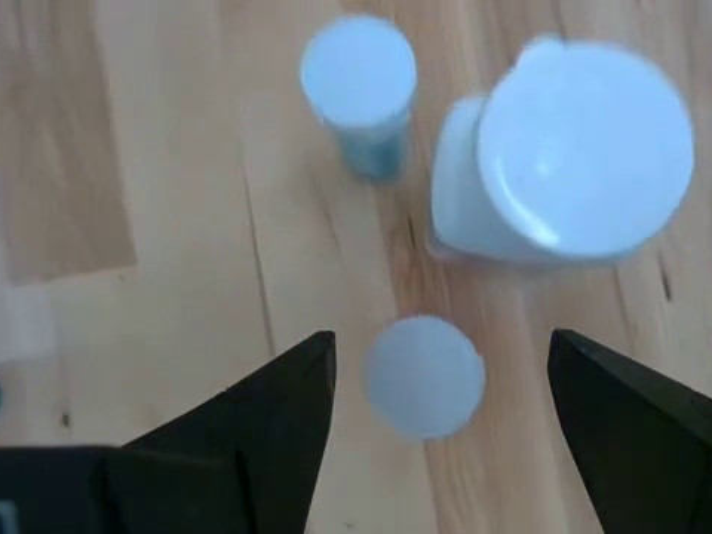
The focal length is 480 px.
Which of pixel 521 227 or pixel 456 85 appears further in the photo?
pixel 456 85

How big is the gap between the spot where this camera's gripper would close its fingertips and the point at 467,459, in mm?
74

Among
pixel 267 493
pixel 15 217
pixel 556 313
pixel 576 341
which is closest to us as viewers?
pixel 267 493

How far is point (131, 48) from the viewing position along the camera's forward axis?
0.181 meters

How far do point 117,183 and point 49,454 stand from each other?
6.30 inches

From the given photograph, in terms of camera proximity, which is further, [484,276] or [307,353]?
[484,276]

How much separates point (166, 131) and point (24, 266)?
0.228 feet

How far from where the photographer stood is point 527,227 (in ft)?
0.269

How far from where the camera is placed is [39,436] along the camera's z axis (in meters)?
0.179

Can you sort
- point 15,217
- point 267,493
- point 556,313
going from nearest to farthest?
point 267,493, point 556,313, point 15,217

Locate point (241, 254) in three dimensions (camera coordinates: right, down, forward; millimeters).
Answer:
(-40, -4, 174)

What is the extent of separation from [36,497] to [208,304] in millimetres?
137

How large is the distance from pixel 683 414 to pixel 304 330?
0.125 meters

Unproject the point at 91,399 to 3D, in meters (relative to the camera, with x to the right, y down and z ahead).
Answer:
(-0.092, 0.047, 0.177)

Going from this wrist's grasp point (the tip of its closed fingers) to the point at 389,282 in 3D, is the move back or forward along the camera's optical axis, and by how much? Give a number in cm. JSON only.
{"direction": "forward", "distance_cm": 6.0}

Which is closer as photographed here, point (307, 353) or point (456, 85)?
point (307, 353)

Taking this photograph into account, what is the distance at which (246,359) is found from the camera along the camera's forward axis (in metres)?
0.172

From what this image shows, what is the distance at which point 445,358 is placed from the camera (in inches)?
4.07

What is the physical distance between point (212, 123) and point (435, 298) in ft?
0.329

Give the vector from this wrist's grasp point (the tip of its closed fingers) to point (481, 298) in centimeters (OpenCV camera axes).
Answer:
(2.2, -0.8, 5.6)

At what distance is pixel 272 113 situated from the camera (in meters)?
0.174

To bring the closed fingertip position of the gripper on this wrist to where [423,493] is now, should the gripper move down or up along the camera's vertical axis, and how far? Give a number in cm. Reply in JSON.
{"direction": "down", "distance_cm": 5.9}

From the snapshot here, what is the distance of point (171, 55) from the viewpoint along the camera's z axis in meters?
0.179

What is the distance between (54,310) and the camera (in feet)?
0.591

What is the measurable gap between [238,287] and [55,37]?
0.112 m

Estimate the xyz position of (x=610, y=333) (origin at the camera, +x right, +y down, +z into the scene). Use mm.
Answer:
(88, 23, 158)

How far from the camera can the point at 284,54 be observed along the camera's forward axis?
175mm
